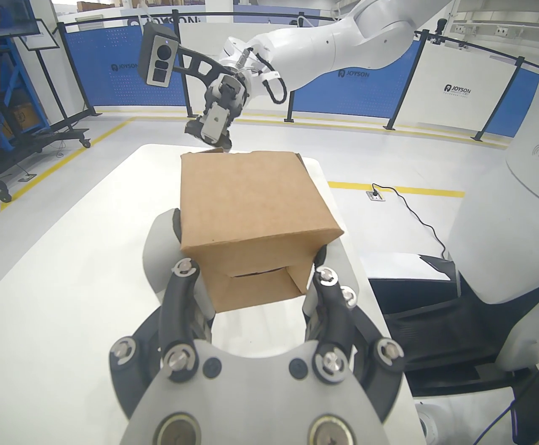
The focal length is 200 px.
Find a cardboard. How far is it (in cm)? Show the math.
Position in the image: (257, 220)
Endpoints: (181, 233), (340, 229)
Size in pixels = √((340 − 181)² + (233 − 229)²) = 159 px
True size ≈ 7.6 cm
Depth = focal length × true size / size in pixels = 200 × 7.6 / 159 = 9.6 cm
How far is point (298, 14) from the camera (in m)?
2.149
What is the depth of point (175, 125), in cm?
265.9
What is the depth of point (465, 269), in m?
0.326
